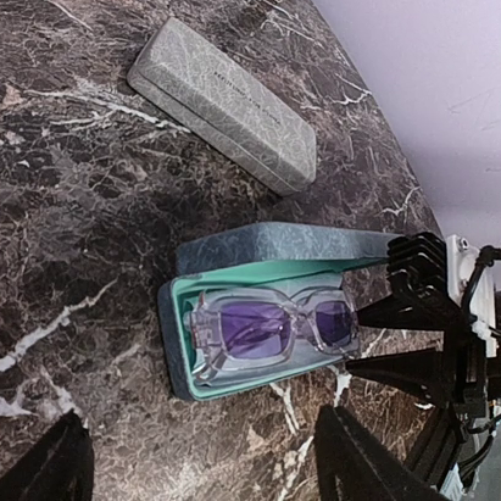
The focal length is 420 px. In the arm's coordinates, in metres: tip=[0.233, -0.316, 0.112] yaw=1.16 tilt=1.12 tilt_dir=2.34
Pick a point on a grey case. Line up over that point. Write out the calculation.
Grey case: pixel (179, 71)
Where the gripper would land: (62, 431)
Error right in the image ≈ 0.032 m
Error up in the image ≈ 0.214 m
Image right, in the arm's axes = (cos(yaw), sin(yaw)) = (cos(1.16), sin(1.16)) = (0.399, 0.917)
Image up, in the arm's axes = (-sin(yaw), cos(yaw)) = (-0.917, 0.399)
Move = error right * image right + error up * image up = 0.032 * (0.399, 0.917) + 0.214 * (-0.917, 0.399) = (-0.183, 0.115) m
Target = tip + move = (0.233, -0.316) + (-0.183, 0.115) = (0.050, -0.201) m
Length of the move = sqrt((-0.183)^2 + 0.115^2) = 0.216 m
Lined up before the move (within 0.02 m)? 0.216 >= 0.02, so no
